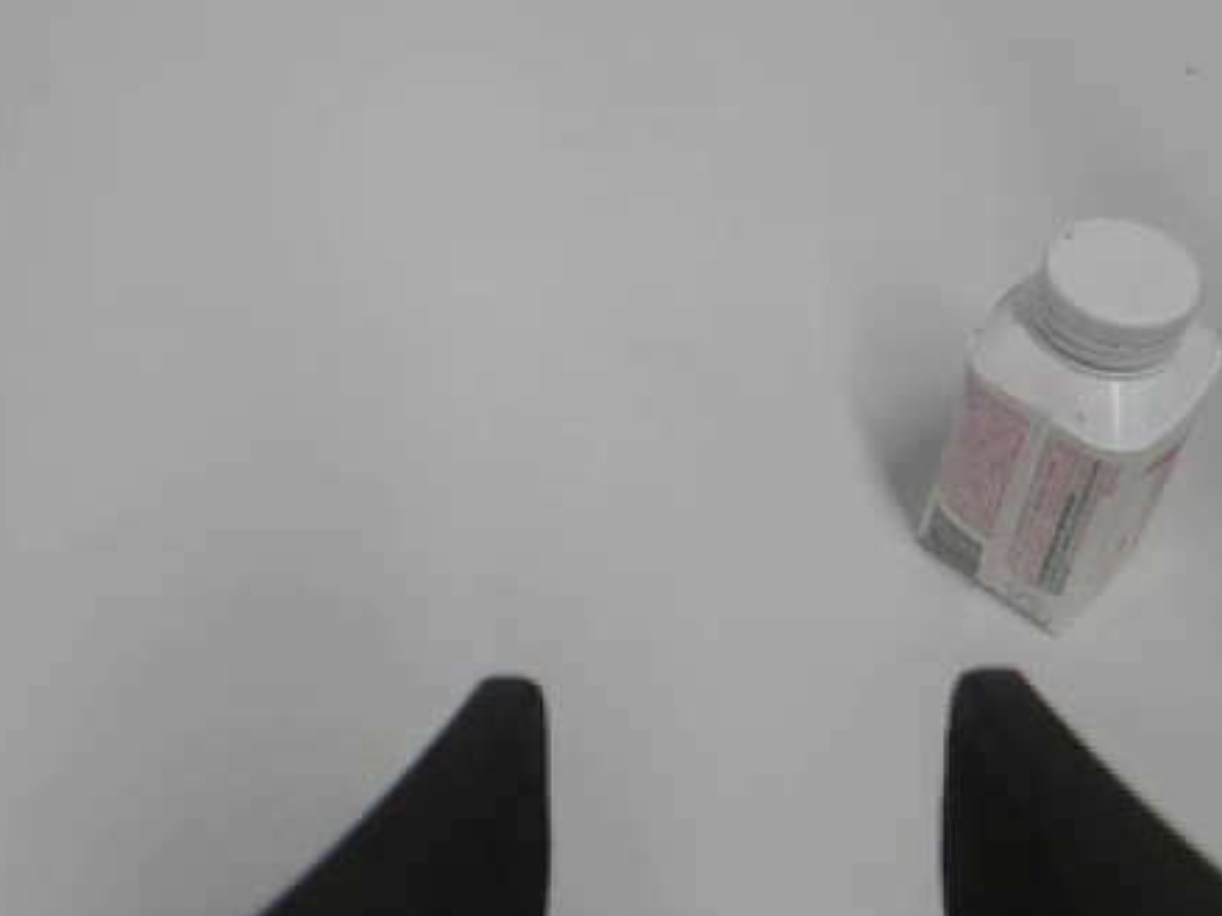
The estimated distance from the cap @ (1120, 288) to the bottle @ (1064, 460) is 46 millimetres.
The bottle has a width of 59 millimetres.
The cap appears at a camera distance of 323 millimetres.
The distance between the lens and the bottle is 341 millimetres.
